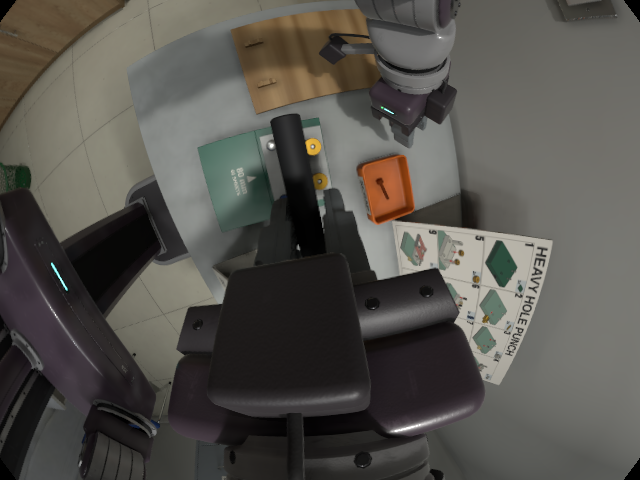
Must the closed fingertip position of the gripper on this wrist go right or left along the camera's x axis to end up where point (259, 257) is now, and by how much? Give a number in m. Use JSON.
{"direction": "left", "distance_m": 0.022}

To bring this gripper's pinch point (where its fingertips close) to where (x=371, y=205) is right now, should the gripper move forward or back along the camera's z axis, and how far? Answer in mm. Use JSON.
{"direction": "forward", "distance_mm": 233}

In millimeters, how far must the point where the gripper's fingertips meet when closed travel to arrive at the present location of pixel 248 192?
215

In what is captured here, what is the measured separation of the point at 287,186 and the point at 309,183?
0.013 metres

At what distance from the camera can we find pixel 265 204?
1.153ft

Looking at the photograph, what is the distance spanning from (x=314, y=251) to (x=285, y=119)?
0.081 meters

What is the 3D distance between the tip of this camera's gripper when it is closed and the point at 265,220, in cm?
24.9

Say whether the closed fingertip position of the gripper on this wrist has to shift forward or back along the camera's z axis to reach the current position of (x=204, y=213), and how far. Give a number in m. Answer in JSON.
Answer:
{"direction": "forward", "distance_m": 0.204}

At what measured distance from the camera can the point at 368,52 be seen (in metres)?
0.170

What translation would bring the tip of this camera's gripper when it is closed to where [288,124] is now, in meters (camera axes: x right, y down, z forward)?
(-0.010, -0.043, -0.040)

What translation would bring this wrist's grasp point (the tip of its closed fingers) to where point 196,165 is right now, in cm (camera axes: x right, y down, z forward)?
(-19.4, -10.1, 17.4)

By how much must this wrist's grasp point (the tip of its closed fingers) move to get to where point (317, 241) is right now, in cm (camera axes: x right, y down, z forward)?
(0.5, 2.1, -1.2)

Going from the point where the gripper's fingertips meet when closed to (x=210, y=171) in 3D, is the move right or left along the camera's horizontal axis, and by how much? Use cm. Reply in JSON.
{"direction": "left", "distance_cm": 15.7}

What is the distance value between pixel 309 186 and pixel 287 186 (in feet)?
0.042

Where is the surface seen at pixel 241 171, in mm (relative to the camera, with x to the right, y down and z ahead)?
(-117, -102, 325)

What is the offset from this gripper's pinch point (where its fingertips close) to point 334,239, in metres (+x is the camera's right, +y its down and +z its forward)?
(0.014, 0.020, -0.048)

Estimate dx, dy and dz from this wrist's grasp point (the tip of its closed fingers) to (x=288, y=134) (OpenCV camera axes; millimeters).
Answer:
(-10, -38, -38)

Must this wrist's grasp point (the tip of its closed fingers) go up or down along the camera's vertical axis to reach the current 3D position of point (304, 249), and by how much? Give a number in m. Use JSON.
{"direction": "down", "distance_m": 0.026}

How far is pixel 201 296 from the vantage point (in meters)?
1.256

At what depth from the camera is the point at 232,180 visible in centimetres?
32.7
